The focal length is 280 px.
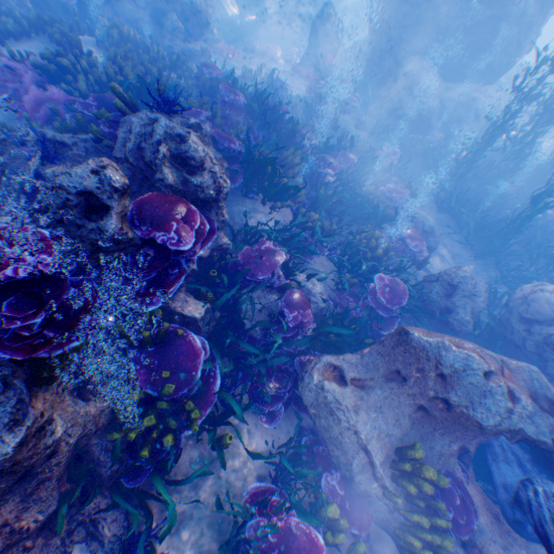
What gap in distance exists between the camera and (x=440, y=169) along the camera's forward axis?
13305mm

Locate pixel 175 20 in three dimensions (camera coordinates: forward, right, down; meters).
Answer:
(11.67, -4.29, -10.81)

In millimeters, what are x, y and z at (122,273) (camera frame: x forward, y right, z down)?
(3730, -2081, -41)

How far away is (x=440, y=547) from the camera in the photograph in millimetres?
4285

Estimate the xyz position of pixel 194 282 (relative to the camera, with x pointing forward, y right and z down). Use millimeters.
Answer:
(5203, -1553, 106)

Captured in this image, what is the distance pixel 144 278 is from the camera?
3555mm

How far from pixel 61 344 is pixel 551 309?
10.3 m

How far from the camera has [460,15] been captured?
13.4 m

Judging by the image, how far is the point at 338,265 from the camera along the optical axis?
7.95 meters

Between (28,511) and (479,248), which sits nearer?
(28,511)

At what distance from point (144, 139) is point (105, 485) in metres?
4.61

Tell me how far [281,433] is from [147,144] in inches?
220

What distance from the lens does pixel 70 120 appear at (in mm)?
5961

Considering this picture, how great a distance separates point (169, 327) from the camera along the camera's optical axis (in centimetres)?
421

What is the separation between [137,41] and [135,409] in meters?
11.9

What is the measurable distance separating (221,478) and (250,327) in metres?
2.44

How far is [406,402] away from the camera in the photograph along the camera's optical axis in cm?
486

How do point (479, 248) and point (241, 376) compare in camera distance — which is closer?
point (241, 376)

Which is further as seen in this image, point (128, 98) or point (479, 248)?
point (479, 248)

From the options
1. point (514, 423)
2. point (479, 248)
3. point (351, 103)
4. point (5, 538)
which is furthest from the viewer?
point (351, 103)

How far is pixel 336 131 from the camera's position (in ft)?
46.7

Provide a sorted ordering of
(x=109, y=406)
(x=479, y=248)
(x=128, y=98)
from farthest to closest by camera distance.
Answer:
(x=479, y=248) > (x=128, y=98) > (x=109, y=406)

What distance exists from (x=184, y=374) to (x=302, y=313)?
276 centimetres
